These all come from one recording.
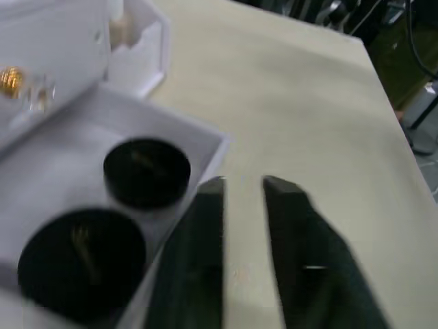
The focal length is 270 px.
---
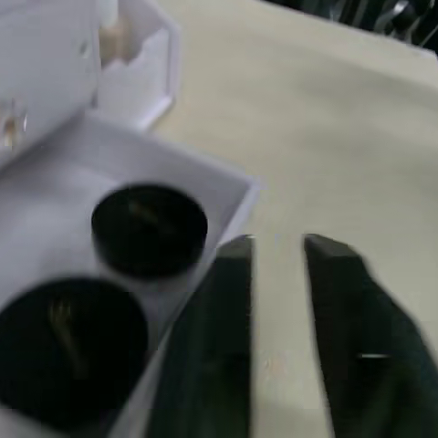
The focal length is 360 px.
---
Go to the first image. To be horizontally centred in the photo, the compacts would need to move right.
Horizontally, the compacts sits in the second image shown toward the left.
